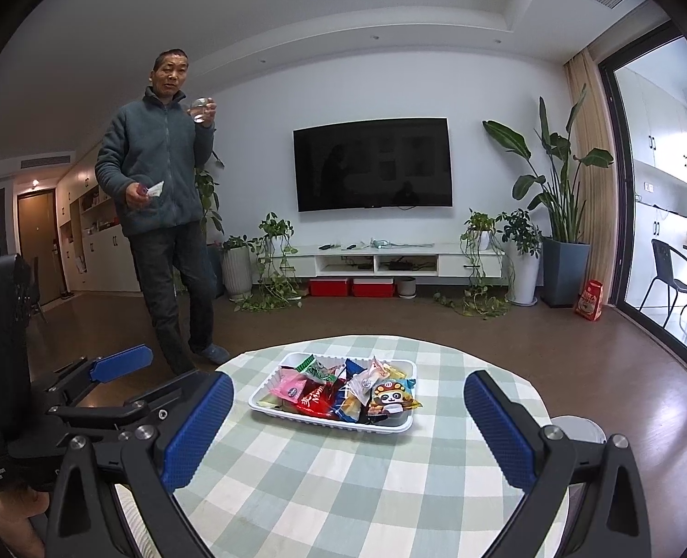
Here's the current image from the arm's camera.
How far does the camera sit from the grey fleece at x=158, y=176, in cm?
It's roughly 95.6 centimeters from the lens.
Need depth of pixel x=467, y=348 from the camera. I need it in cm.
Looks like 144.4 centimeters.
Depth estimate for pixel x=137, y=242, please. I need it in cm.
It's about 100.8 centimeters away.
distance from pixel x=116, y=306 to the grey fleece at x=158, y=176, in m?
Best guess: 2.699 meters.
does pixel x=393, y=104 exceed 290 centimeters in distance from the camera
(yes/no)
No.
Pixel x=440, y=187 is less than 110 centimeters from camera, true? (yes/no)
No.
